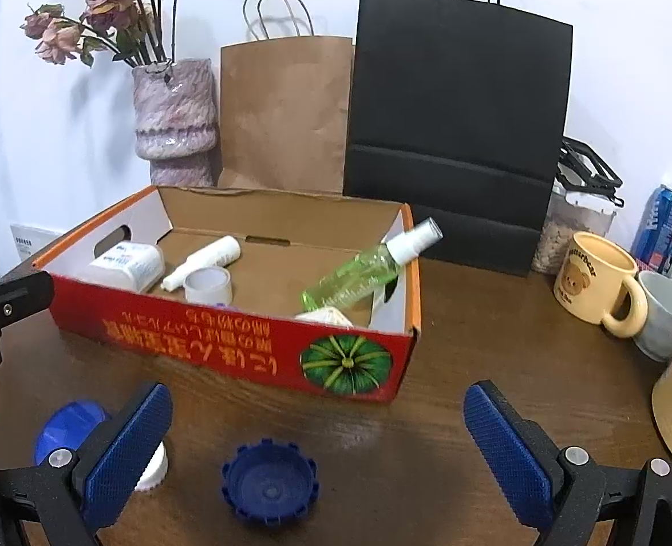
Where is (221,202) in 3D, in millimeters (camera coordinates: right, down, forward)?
(-142, -88, 414)

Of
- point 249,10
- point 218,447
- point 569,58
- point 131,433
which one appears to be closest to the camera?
point 131,433

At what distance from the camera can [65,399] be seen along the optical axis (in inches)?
7.82

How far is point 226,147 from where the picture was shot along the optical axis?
0.490 m

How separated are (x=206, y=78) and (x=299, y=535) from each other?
1.741ft

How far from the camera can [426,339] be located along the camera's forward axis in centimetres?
29.7

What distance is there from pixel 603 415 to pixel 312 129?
453mm

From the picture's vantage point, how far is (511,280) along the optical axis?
1.303ft

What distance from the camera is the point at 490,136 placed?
0.344 metres

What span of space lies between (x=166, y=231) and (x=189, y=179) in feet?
0.338

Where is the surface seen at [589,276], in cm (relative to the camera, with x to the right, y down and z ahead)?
(27.7, 0.2, 31.1)

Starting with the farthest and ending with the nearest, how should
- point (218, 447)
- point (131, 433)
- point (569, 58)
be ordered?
1. point (569, 58)
2. point (218, 447)
3. point (131, 433)

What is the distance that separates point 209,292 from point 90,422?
0.156 meters

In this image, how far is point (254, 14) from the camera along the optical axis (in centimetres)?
41.6

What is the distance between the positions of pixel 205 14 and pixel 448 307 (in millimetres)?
558

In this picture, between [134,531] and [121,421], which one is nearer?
[121,421]

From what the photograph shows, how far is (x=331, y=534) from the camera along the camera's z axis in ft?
0.497

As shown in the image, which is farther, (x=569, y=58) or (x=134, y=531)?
(x=569, y=58)

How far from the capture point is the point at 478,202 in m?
0.381

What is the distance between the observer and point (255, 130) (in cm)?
45.3

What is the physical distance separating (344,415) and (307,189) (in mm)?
318

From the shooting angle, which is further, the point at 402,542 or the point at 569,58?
the point at 569,58

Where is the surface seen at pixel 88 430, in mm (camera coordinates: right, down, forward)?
(-148, 95, 157)
